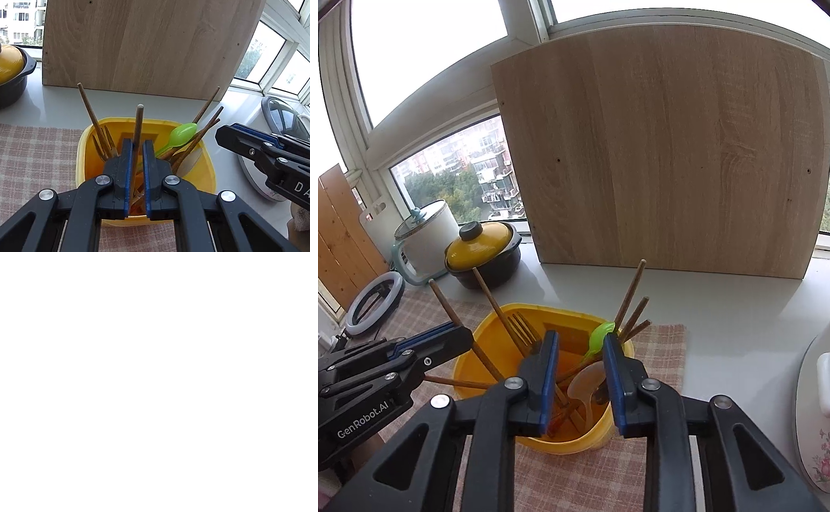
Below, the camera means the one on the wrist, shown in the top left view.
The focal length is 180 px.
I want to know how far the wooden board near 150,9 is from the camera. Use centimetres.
The depth is 32.5 cm.

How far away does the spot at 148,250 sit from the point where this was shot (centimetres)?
Depth: 23.7 cm.

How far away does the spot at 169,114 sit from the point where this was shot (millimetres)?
Roughly 469 mm from the viewpoint.

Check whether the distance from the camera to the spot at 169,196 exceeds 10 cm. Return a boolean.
False

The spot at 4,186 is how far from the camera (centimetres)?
Roughly 20.3 cm from the viewpoint.

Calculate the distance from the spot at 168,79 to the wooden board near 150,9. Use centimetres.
About 19.5 cm.

